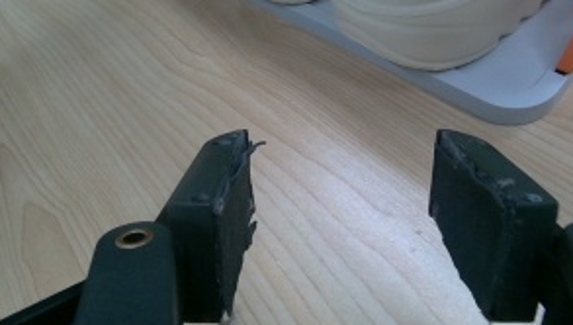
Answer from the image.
Tell me how far into the scene point (509, 257) sits, measured from the camera. (Unit: inches) Answer in a sentence.
The camera is separated from point (509, 257) by 2.8 inches.
Point (497, 181) or point (85, 51): which one is nearer the camera? Answer in a sentence.
Looking at point (497, 181) and point (85, 51), the camera sits closer to point (497, 181).
From the camera, how far is point (417, 92) (inches)? Answer in a sentence.
The range from the camera to point (417, 92) is 8.2 inches.
Point (221, 245) is how far from the camera (inches)? Answer in a sentence.
The distance between the lens and point (221, 245) is 3.0 inches.
the depth at point (196, 22) (inches)? Answer in a sentence.
Point (196, 22) lies at roughly 11.3 inches from the camera.
How far is it from point (85, 51) over to point (509, 257) (inches)? Answer in a sentence.
Measured in 3D, the distance from point (85, 51) to point (509, 257) is 12.1 inches.
